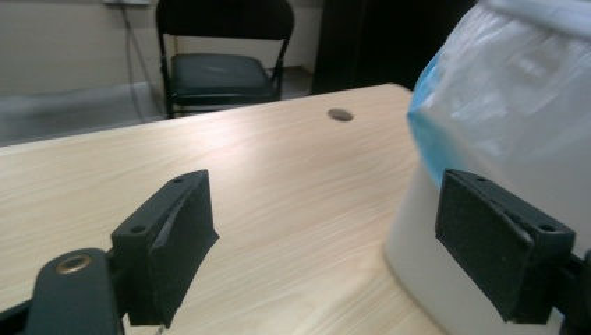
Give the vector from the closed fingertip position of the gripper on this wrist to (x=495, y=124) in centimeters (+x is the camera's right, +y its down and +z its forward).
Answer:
(9.9, -3.1, 5.0)

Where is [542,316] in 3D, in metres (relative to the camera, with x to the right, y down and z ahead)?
(0.055, 0.033, 0.067)

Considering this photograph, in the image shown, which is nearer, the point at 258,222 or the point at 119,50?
the point at 258,222

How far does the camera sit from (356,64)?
1.70m

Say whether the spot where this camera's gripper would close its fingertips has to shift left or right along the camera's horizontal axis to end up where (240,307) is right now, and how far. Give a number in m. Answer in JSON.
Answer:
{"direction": "left", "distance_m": 0.058}

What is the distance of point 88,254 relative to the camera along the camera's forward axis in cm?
6.4

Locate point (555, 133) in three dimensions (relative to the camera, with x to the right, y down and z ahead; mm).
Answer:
(124, -16, 143)

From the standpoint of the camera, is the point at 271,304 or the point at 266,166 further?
the point at 266,166

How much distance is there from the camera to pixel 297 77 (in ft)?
7.33

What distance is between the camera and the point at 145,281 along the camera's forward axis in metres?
0.07

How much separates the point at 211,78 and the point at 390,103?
2.556 ft

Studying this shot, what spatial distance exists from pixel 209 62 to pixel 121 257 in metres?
1.36

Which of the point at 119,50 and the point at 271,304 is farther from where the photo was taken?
the point at 119,50

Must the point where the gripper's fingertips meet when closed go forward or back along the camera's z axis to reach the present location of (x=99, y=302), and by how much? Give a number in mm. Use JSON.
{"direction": "back", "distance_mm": 61}

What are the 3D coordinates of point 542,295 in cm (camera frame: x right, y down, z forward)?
(5.4, 2.8, 6.6)

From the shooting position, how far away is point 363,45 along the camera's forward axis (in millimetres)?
1645

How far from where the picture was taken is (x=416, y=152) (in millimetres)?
509

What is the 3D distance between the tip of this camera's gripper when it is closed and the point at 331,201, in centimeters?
27.8

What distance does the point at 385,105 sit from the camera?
0.64m

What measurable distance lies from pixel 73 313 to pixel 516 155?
0.613 ft

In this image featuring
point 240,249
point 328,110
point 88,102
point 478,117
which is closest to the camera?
point 478,117

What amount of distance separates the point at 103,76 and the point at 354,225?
1473 mm

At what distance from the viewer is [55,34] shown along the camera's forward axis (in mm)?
1217

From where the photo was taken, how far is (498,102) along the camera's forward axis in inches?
6.41

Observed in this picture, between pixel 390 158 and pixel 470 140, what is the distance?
31.3 centimetres

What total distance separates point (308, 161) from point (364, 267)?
182 mm

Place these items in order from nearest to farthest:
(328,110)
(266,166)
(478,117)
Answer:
(478,117) < (266,166) < (328,110)
